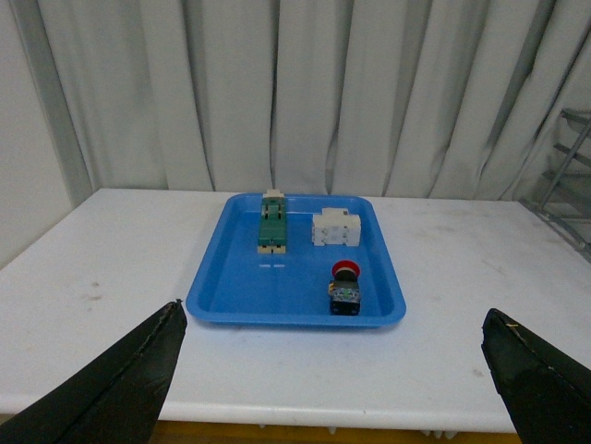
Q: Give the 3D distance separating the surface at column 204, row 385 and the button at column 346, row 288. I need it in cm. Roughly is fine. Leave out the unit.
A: 20
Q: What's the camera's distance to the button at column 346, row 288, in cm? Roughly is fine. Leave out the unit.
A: 46
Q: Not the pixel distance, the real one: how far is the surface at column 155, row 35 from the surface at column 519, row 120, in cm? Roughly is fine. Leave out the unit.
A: 64
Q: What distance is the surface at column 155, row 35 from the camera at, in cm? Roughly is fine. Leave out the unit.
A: 59
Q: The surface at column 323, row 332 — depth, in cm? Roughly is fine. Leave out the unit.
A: 45
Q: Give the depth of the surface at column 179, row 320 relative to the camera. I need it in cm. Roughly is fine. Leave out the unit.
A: 10
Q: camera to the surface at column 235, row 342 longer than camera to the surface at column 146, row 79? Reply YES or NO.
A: NO
